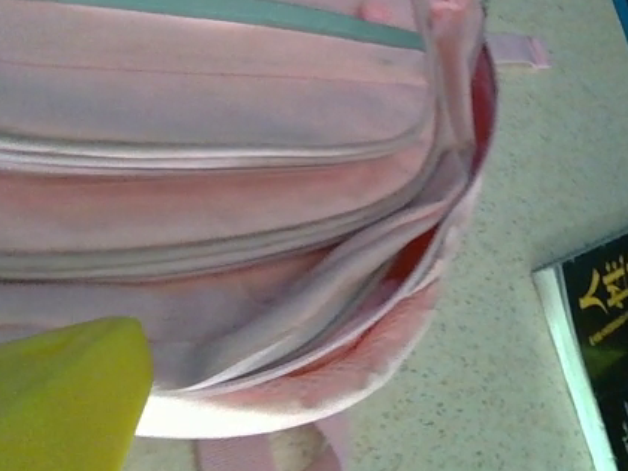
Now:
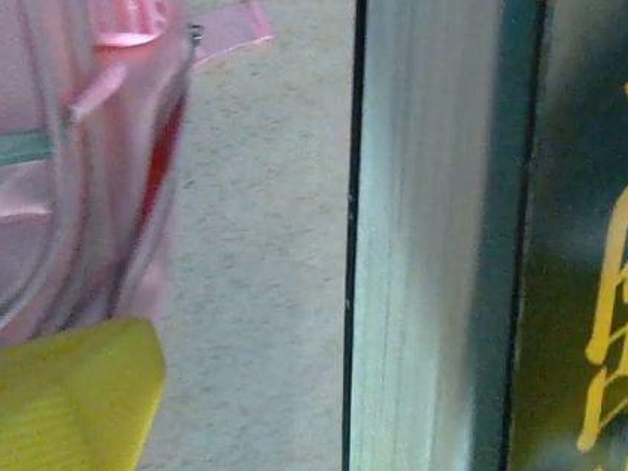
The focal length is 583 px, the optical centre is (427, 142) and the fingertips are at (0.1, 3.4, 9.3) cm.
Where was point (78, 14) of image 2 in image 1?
out of view
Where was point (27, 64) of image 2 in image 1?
out of view
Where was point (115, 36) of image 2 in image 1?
[439, 3]
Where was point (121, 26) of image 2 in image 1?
out of view
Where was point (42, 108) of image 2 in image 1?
[418, 23]
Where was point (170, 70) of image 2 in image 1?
[473, 29]
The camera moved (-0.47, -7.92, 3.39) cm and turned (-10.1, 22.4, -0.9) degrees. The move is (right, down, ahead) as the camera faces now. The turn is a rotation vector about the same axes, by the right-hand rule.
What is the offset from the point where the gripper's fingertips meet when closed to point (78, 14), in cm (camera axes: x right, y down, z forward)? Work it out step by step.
Same point in image 1: out of view, so can't triangulate
Estimated depth ≈ 20.4 cm
Right of the camera ≈ -12.4 cm
Down from the camera ≈ -4.5 cm
Offset = (right, down, depth) - fingertips = (-12.4, -4.5, 20.4) - (0.1, 3.4, 9.3) = (-12.5, -7.9, 11.1) cm
Would closing now pinch that exact spot? no
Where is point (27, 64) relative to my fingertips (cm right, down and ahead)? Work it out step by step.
Same point in image 1: out of view, so can't triangulate
Estimated depth ≈ 17.2 cm
Right of the camera ≈ -12.0 cm
Down from the camera ≈ -2.3 cm
Offset = (right, down, depth) - fingertips = (-12.0, -2.3, 17.2) - (0.1, 3.4, 9.3) = (-12.1, -5.7, 7.9) cm
Would closing now pinch that exact spot? no
